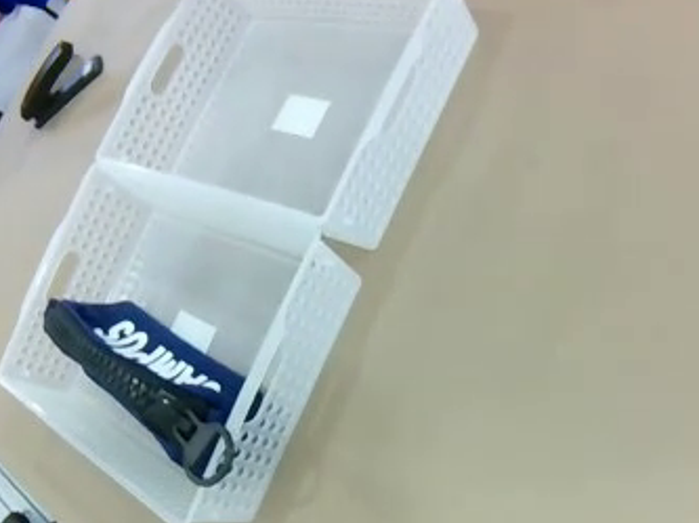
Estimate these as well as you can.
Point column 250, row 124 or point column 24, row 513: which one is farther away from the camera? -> point column 24, row 513
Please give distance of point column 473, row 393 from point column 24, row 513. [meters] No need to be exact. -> 0.67
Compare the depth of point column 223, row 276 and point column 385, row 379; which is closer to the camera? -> point column 385, row 379
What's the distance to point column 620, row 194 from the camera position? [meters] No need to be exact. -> 0.46
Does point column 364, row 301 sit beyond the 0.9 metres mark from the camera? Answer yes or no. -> No.
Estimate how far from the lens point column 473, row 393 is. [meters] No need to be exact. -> 0.46
